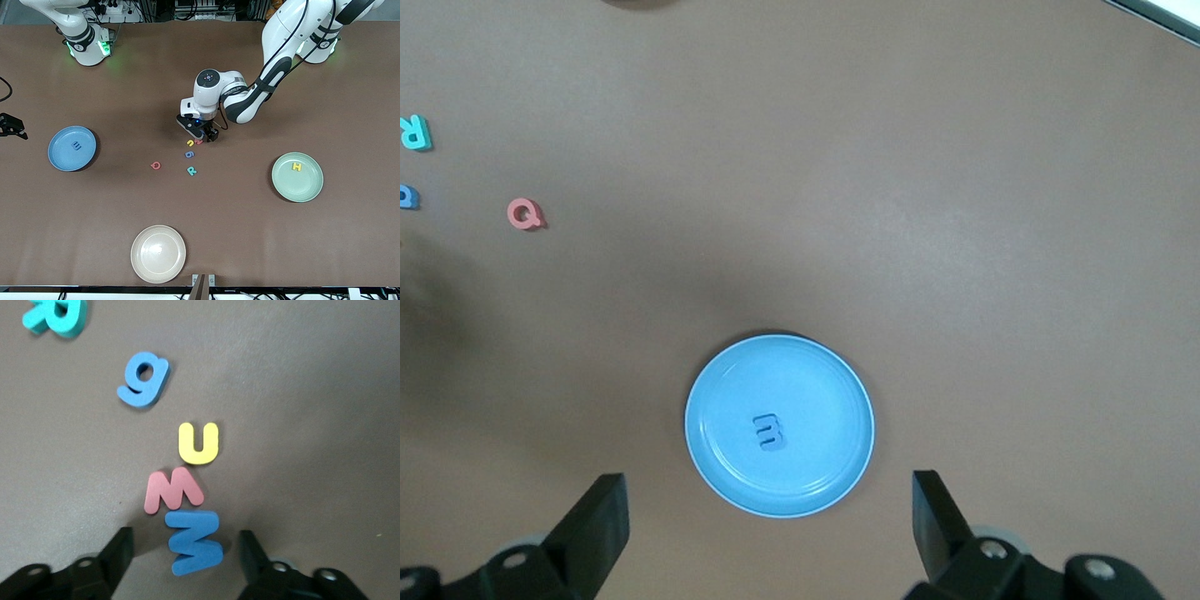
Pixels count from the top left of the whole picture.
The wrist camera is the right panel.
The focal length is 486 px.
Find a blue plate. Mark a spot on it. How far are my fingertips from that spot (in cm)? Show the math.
Where the fingertips would meet: at (770, 478), depth ≈ 16.4 cm
Blue plate: at (726, 412), depth ≈ 51.7 cm
Ahead = object depth − fingertip depth = 51.7 − 16.4 = 35.3 cm
Right of the fingertips ≈ -7.2 cm
Down from the fingertips ≈ 5.9 cm
Straight-line distance = √(ahead² + right² + down²) = √(35.3² + (-7.2)² + 5.9²) = 36.5 cm
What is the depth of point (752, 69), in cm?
48.2
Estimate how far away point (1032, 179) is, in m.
0.473
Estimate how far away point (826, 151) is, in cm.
48.6
